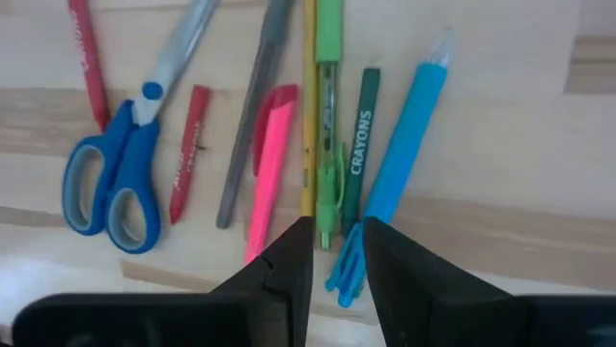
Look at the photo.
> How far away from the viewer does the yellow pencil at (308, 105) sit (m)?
It's roughly 0.158 m from the lens.
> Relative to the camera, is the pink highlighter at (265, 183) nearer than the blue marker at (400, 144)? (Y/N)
N.
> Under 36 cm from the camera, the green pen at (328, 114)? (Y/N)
Y.
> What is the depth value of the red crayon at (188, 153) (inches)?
Around 7.3 in.
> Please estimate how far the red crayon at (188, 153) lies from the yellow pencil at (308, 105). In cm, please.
Roughly 7.8 cm.
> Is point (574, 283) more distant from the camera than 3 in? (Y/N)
Y.
